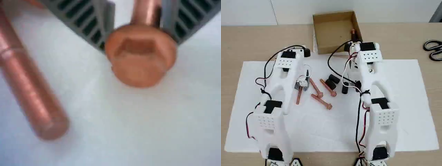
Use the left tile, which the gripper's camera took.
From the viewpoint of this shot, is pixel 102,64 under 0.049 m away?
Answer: no
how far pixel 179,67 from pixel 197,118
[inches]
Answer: ~2.0 in
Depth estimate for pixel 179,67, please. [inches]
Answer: ~4.1 in
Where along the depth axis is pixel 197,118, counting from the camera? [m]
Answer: ~0.125 m
